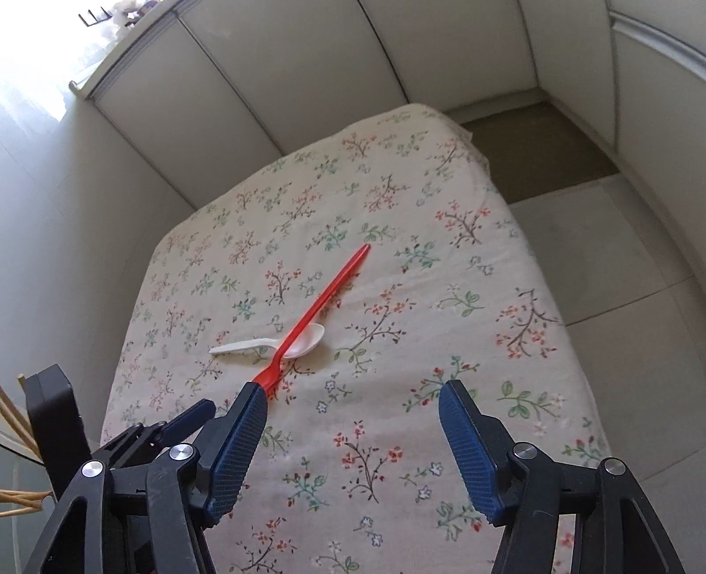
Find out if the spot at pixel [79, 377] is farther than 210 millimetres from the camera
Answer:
Yes
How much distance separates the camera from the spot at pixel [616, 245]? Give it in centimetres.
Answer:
Approx. 46.7 centimetres
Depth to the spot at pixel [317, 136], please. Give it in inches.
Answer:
Approx. 32.6 inches
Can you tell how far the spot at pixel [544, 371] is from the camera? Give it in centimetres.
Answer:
Approx. 17.7 centimetres
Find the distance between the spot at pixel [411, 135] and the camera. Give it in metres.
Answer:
Approx. 0.365 metres
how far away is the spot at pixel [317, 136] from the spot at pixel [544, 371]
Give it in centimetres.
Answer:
Approx. 84.7 centimetres
